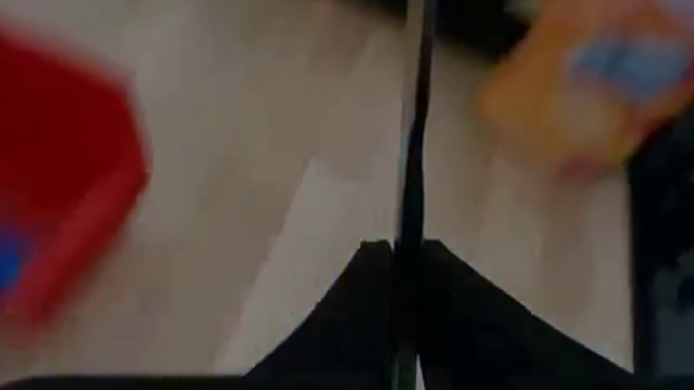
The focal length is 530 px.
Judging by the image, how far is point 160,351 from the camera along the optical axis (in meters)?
0.280

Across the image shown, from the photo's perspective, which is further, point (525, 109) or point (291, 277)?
point (525, 109)

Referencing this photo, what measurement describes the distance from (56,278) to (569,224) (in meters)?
0.348

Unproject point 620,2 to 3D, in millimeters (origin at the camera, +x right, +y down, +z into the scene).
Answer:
(176, -124, 333)

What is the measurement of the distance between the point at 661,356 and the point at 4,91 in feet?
1.439

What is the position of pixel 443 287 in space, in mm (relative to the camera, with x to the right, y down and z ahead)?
(15, 14, 83)

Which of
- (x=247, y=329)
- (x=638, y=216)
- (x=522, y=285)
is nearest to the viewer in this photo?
(x=247, y=329)

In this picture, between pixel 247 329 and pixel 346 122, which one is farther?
pixel 346 122

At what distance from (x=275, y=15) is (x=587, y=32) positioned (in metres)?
0.242

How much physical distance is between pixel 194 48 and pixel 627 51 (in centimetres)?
30.2

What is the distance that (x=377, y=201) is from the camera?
369 mm

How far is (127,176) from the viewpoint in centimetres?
27.0

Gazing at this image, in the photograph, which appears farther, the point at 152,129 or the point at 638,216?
the point at 638,216

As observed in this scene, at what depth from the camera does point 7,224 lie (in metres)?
0.285

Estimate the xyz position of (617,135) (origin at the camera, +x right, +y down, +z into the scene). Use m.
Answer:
(0.201, -0.044, 0.390)

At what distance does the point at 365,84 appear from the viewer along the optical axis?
0.426 meters

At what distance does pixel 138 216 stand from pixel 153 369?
0.088m

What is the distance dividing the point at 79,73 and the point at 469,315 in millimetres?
230

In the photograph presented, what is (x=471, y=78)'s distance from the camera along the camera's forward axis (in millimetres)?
468

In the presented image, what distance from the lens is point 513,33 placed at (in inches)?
18.99

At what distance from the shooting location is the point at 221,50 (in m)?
0.400

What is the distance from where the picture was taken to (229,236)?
12.77 inches

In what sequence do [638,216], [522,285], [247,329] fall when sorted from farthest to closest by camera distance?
[638,216]
[522,285]
[247,329]
